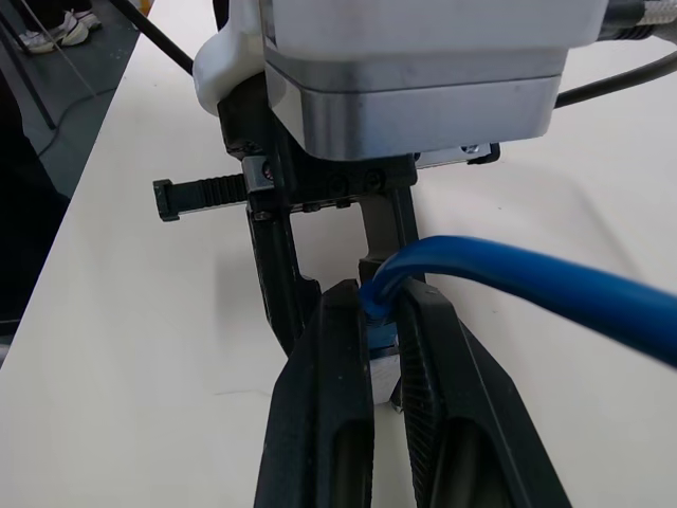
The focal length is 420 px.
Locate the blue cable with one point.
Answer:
(507,276)

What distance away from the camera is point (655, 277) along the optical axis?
17.7cm

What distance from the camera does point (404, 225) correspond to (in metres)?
0.118

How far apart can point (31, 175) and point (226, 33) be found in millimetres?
920

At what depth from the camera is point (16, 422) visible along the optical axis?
5.53 inches

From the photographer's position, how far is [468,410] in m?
0.061

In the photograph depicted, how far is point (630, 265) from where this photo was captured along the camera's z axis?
181 mm

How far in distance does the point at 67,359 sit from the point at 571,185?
9.34 inches

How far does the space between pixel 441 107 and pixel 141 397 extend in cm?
13.8

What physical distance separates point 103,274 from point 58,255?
25mm

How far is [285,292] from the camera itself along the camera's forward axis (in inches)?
4.48

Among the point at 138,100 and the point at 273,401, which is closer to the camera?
the point at 273,401

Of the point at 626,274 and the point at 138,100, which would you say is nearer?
the point at 626,274

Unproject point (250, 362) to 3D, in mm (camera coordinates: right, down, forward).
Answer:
(-30, 40, 153)

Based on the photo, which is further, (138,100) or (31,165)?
(31,165)

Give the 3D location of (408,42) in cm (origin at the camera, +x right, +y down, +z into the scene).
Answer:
(1.1, -3.0, 5.8)

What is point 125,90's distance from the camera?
0.839 feet

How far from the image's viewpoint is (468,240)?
63mm
